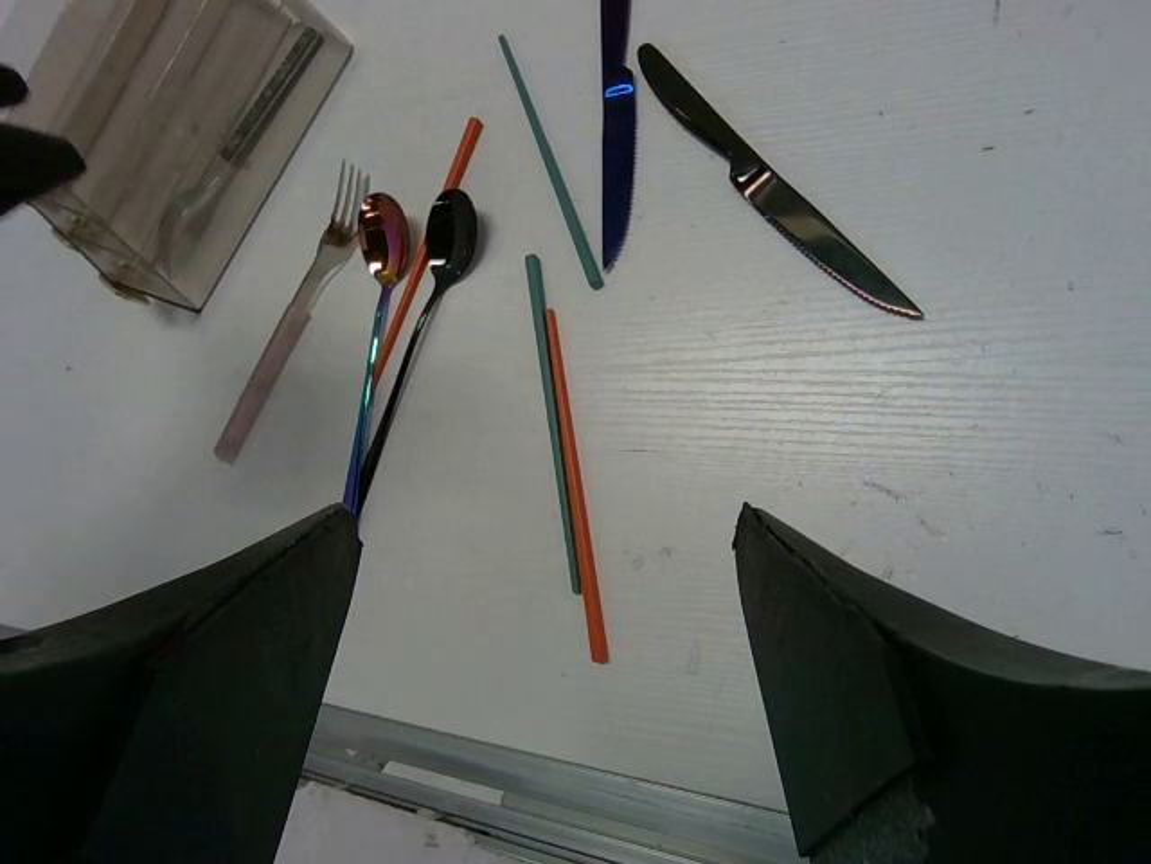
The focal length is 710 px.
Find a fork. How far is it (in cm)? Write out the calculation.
Pixel: (337, 242)
Endpoints: (234, 460), (362, 174)
Span in the image = sqrt((362 - 234)^2 + (460 - 174)^2) = 313 px
Real span ≈ 21.0 cm
Distance from the camera = focal length * real span / span in the image = 710 * 21.0 / 313 = 47.6 cm
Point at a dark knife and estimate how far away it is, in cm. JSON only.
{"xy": [768, 193], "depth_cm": 34.2}
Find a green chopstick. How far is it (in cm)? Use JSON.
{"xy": [513, 67], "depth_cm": 42.5}
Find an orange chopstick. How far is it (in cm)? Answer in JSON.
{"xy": [597, 634], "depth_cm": 34.6}
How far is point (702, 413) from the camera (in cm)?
34.4
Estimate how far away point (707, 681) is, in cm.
32.2
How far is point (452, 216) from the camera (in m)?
0.399
